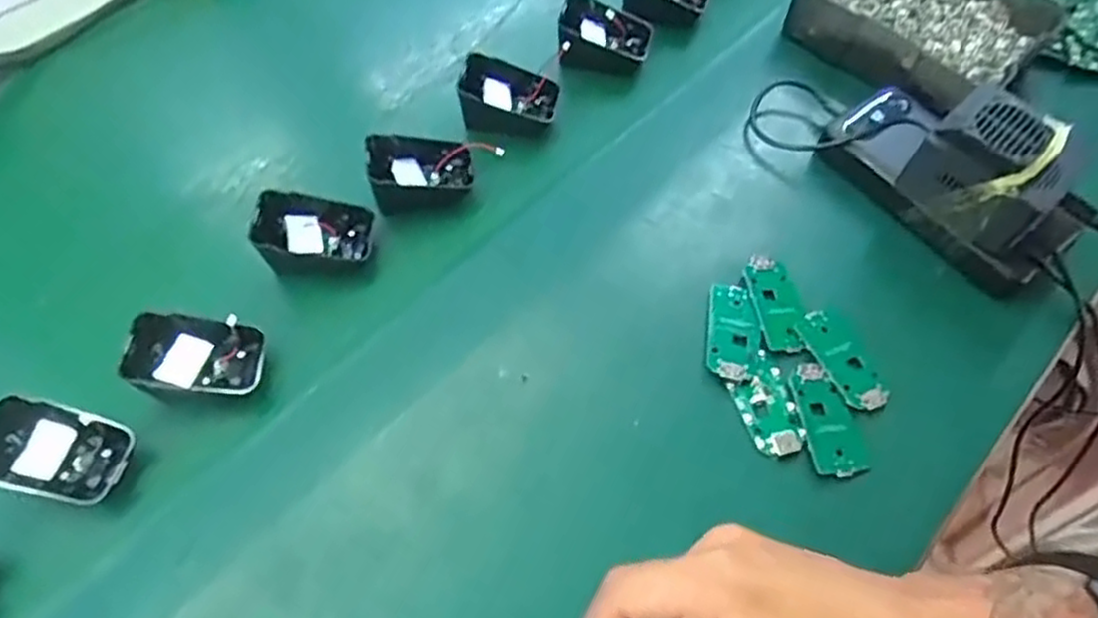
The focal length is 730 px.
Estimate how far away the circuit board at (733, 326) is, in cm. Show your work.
Edges: (736, 285), (729, 381)
Real size: about 5.6 cm
Size in pixels = sqrt((736 - 729)^2 + (381 - 285)^2) = 96 px
Depth = focal length * real size / size in pixels = 730 * 5.6 / 96 = 42.6 cm
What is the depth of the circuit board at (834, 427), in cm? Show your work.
Edges: (811, 362), (846, 479)
Real size: about 6.7 cm
Size in pixels = sqrt((846 - 811)^2 + (479 - 362)^2) = 122 px
Depth = focal length * real size / size in pixels = 730 * 6.7 / 122 = 40.1 cm
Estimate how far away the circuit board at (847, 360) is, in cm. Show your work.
Edges: (809, 312), (879, 408)
Real size: about 6.8 cm
Size in pixels = sqrt((879 - 809)^2 + (408 - 312)^2) = 119 px
Depth = focal length * real size / size in pixels = 730 * 6.8 / 119 = 41.7 cm
